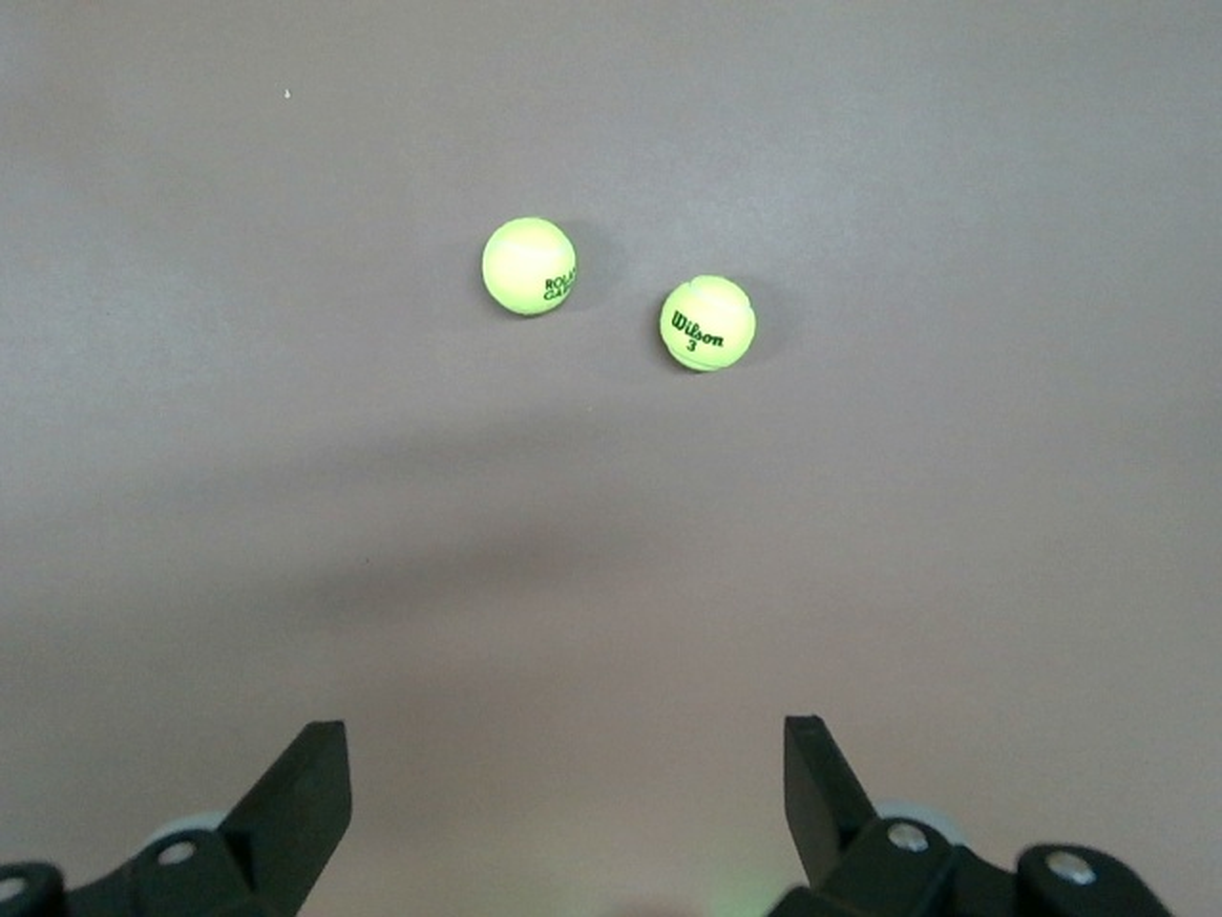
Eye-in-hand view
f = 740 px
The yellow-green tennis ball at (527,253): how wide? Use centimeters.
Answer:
6 centimetres
